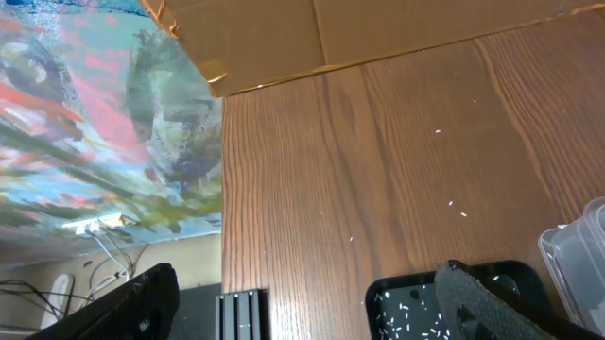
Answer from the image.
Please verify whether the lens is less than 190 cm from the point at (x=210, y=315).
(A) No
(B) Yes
(B) Yes
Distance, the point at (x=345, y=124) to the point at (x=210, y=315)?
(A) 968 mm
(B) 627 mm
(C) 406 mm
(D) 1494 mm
(A) 968 mm
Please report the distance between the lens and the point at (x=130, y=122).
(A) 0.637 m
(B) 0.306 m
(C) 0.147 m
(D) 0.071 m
(A) 0.637 m
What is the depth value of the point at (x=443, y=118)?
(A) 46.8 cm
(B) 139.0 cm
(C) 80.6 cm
(A) 46.8 cm
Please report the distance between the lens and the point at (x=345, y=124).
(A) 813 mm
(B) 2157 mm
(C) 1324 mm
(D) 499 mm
(D) 499 mm
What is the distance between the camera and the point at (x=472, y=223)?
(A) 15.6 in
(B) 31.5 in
(A) 15.6 in
